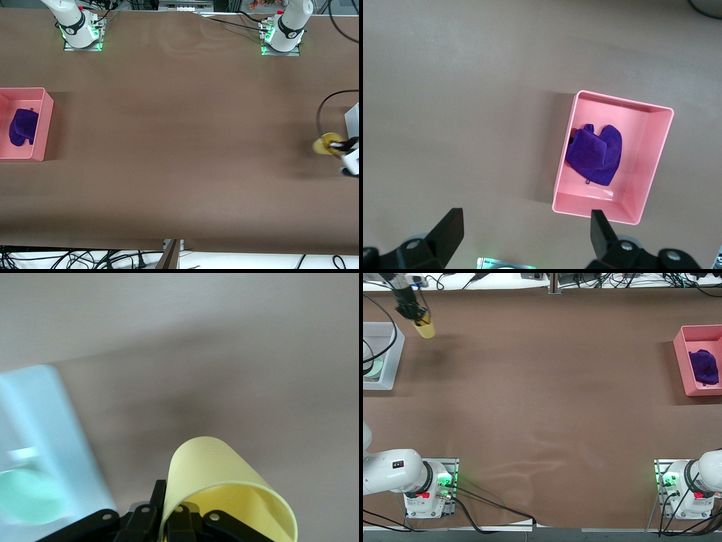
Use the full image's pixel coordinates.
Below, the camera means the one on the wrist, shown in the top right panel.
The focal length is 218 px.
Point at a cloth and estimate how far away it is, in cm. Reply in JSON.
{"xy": [596, 154], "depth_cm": 57.4}
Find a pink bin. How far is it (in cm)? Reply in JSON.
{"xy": [655, 161], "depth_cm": 54.9}
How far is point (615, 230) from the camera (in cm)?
69.9
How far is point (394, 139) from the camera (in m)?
0.630
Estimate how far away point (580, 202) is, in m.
0.634
